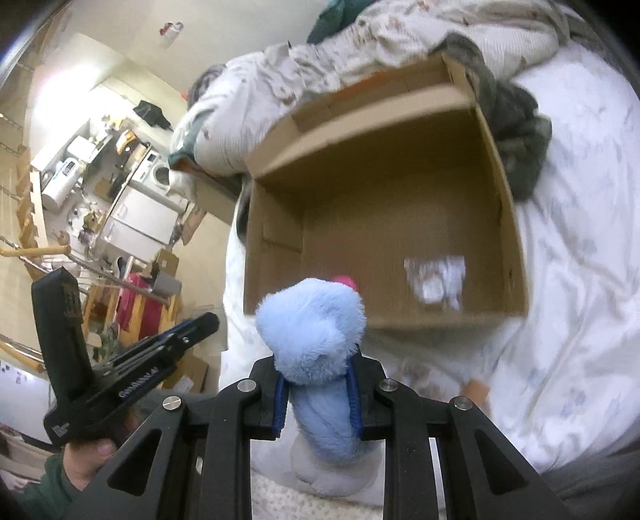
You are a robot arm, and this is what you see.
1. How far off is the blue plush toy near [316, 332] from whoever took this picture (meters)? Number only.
0.089
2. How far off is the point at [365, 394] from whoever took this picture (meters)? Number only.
0.077
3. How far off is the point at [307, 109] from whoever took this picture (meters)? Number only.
0.365
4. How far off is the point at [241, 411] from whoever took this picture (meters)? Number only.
0.067
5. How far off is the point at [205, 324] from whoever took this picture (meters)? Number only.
0.192
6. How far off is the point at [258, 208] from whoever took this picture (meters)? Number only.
0.309
